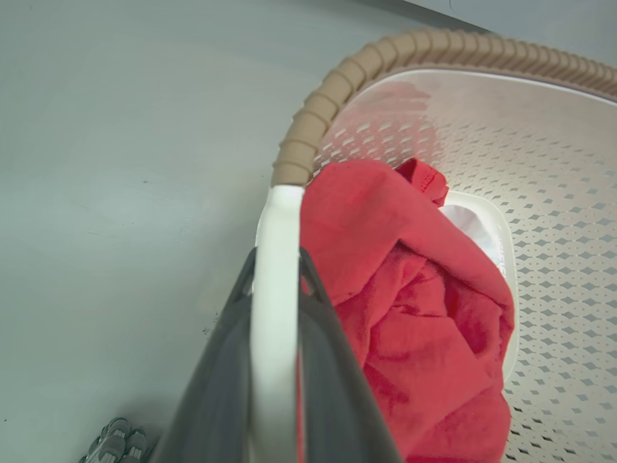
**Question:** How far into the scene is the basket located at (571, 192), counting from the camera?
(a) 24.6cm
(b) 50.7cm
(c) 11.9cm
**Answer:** a

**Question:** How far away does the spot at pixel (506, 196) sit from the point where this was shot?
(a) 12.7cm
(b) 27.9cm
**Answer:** b

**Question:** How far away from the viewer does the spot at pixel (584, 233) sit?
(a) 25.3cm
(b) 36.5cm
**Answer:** a

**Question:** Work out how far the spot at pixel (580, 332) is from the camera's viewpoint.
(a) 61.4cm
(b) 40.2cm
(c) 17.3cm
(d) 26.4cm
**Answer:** d

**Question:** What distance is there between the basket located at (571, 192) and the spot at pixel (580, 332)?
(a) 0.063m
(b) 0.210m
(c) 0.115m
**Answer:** c

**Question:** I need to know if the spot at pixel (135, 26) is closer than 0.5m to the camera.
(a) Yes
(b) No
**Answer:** a

